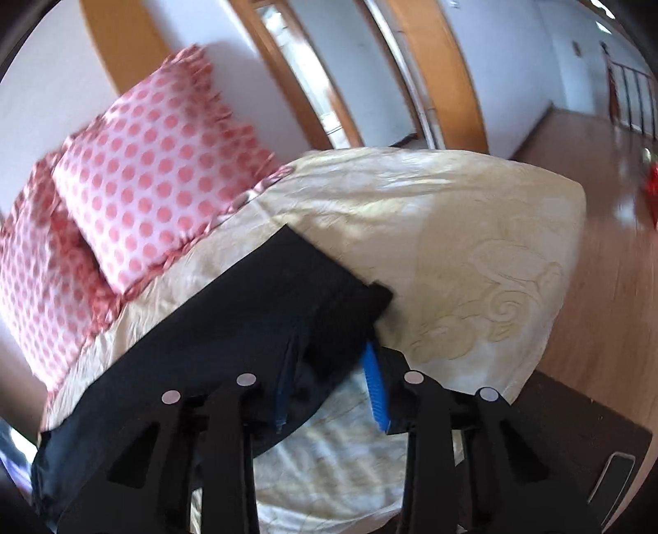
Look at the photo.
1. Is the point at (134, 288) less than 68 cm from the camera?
Yes
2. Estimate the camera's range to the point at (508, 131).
124.4 cm
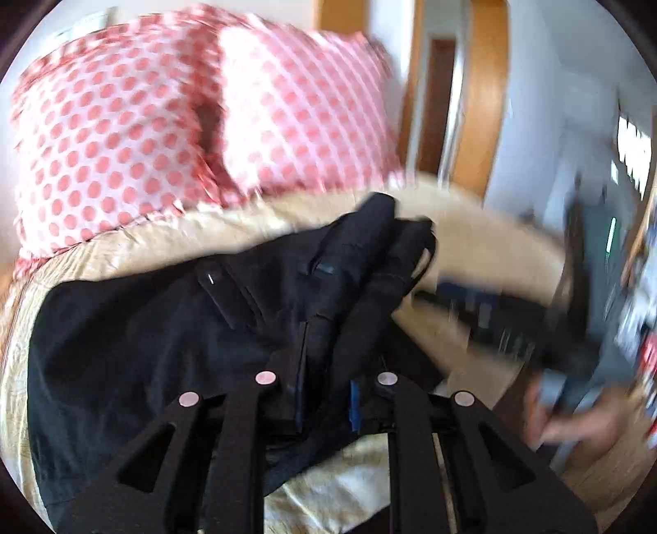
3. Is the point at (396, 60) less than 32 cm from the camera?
No
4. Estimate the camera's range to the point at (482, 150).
131.1 cm
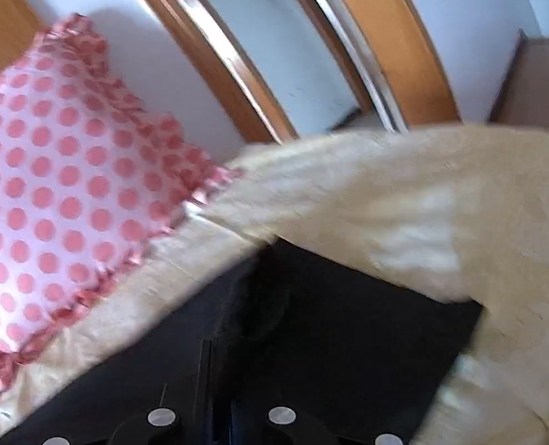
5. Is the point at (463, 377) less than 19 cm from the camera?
Yes
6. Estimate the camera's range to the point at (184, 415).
7.3 cm
